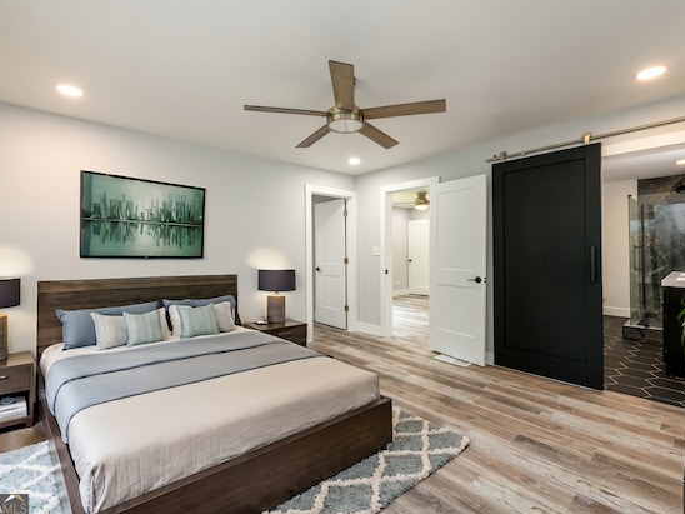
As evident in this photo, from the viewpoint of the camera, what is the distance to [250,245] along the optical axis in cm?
456

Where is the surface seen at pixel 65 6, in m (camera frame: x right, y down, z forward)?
(-1.41, -1.28, 1.85)

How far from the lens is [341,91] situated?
2173 millimetres

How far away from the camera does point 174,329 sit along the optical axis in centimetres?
342

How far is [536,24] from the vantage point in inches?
77.2

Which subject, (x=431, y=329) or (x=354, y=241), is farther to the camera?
(x=354, y=241)

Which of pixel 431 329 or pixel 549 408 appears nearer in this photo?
pixel 549 408

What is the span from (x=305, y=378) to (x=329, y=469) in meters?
0.52

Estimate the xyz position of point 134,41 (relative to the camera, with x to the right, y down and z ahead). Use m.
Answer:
(-1.24, -1.28, 2.15)

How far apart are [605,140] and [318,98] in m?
2.64

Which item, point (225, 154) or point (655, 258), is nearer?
point (225, 154)

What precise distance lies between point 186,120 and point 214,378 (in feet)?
7.97

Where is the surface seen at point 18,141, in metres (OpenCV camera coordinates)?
(-2.76, -0.98, 3.11)

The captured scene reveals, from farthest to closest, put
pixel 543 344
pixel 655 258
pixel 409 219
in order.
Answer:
pixel 409 219 → pixel 655 258 → pixel 543 344

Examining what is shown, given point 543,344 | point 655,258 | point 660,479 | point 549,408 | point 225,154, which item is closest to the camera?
point 660,479

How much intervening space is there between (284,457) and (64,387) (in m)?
1.40

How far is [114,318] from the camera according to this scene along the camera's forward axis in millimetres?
3057

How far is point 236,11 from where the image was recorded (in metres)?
1.89

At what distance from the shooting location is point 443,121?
339cm

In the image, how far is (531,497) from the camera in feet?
6.28

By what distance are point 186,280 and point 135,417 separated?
242 centimetres

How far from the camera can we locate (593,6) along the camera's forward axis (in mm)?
1814

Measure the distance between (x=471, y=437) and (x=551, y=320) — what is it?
1.70 metres
